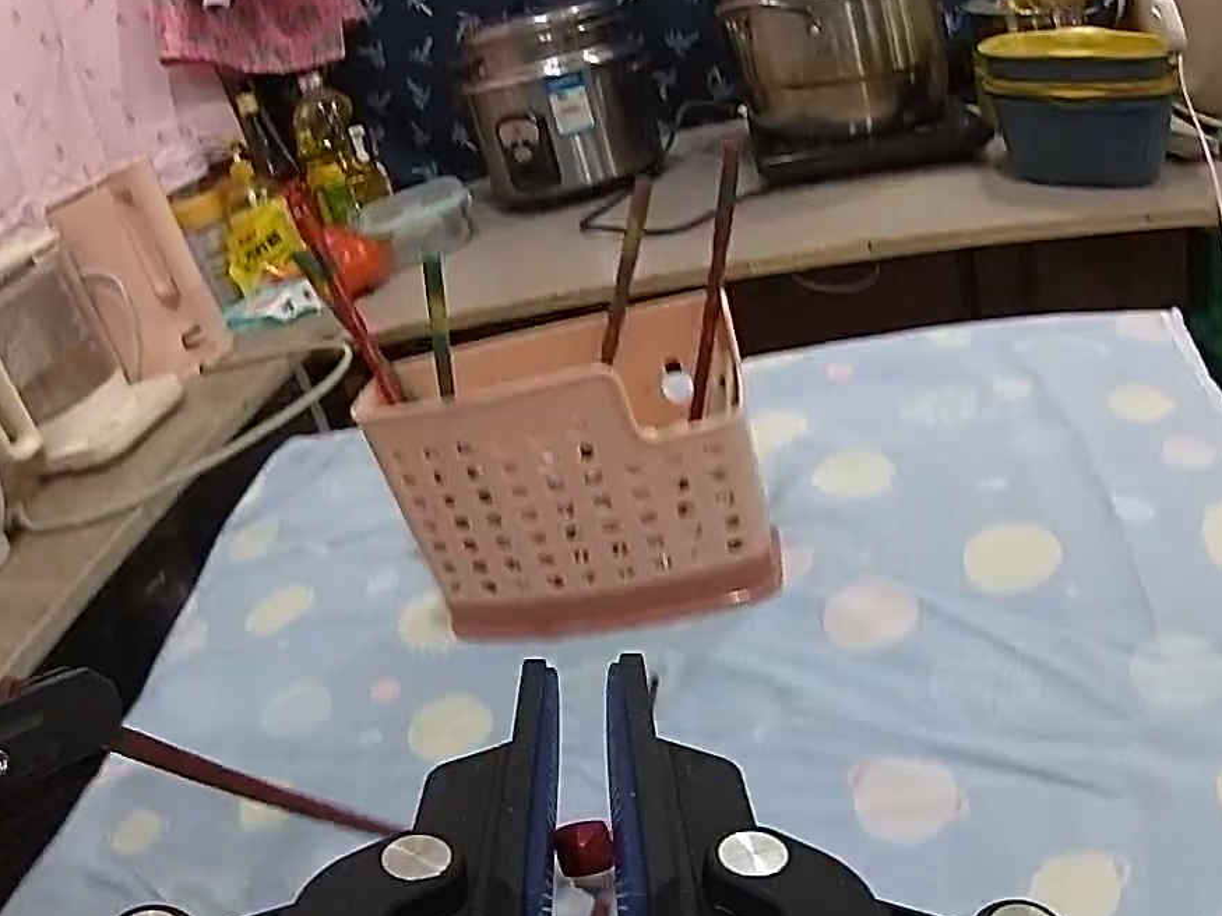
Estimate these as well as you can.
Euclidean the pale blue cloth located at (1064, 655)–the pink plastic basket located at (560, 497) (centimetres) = 25
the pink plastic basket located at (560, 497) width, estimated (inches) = 7
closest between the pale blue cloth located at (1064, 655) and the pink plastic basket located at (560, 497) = pale blue cloth
